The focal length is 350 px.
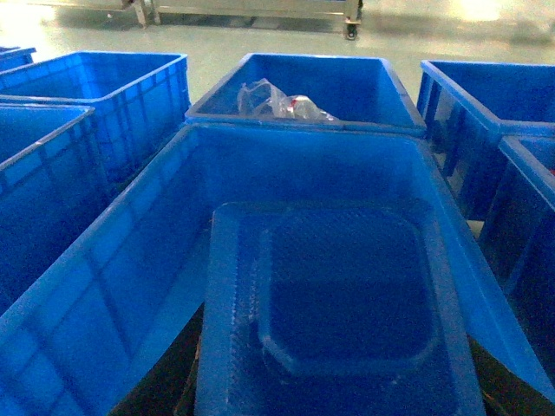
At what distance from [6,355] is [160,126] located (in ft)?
2.203

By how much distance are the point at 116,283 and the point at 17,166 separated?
214 millimetres

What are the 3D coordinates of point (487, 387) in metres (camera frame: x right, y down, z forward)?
(0.036, 0.031, 0.061)

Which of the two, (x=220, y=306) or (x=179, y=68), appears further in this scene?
(x=179, y=68)

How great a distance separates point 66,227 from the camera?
48.9 cm

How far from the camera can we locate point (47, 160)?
445 millimetres

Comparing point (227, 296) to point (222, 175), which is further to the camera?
point (222, 175)

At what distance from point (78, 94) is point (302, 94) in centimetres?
60.4

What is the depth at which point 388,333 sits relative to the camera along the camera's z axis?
0.203 ft

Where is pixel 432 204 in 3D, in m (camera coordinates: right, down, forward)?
(0.154, -0.011, 0.366)

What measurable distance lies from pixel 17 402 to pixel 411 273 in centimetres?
26.5

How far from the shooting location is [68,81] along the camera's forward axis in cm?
90.3

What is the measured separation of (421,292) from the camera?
0.211 feet

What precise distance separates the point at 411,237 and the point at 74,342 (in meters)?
0.283

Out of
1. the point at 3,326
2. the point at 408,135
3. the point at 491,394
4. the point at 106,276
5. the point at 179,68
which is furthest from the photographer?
the point at 179,68

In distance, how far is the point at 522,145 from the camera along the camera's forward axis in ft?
1.451

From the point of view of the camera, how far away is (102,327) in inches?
11.67

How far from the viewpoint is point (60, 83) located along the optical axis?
875mm

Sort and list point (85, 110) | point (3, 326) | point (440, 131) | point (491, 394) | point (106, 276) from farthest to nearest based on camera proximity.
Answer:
point (440, 131) → point (85, 110) → point (106, 276) → point (3, 326) → point (491, 394)

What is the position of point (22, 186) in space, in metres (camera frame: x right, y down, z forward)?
(-0.310, -0.033, 0.408)

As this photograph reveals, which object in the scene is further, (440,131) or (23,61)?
(23,61)

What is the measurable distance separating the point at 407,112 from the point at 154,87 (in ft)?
1.743

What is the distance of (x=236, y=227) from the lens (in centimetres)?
6.8
